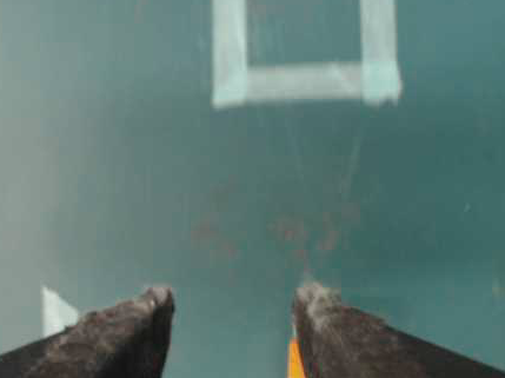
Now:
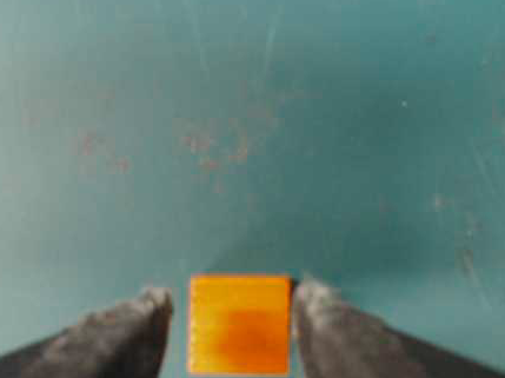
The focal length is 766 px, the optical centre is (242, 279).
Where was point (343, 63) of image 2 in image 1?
[418, 171]
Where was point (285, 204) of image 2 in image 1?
[367, 284]
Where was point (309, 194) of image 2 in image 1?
[387, 277]
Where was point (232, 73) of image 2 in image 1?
[326, 176]
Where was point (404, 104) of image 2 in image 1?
[469, 206]
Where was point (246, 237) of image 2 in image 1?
hidden
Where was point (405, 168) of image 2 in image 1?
[469, 259]
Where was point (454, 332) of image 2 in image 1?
out of view
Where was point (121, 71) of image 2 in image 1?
[235, 172]
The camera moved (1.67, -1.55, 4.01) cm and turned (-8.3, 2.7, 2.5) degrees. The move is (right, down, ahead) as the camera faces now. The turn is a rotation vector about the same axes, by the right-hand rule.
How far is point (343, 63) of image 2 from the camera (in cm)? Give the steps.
Match in image 1: (418, 171)
Lens distortion: small
Without the rotation = (418, 171) rotated by (8.3, -2.7, -2.5) degrees = (378, 49)
Disparity in x = 378 - 343 = 35 px
Pixels from centre = 378 - 242 = 136 px
Depth = (focal length × move right - pixels from centre × move ahead) / disparity = (766 × 1.67 - 136 × 4.01) / 35 = (1279.22 - 545.36) / 35 = 733.86 / 35 = 21.0 cm
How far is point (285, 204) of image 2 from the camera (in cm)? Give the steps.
Match in image 1: (367, 284)
Lens distortion: small
Without the rotation = (367, 284) rotated by (8.3, -2.7, -2.5) degrees = (329, 168)
Disparity in x = 329 - 285 = 44 px
Pixels from centre = 329 - 242 = 87 px
Depth = (focal length × move right - pixels from centre × move ahead) / disparity = (766 × 1.67 - 87 × 4.01) / 44 = (1279.22 - 348.87) / 44 = 930.35 / 44 = 21.1 cm
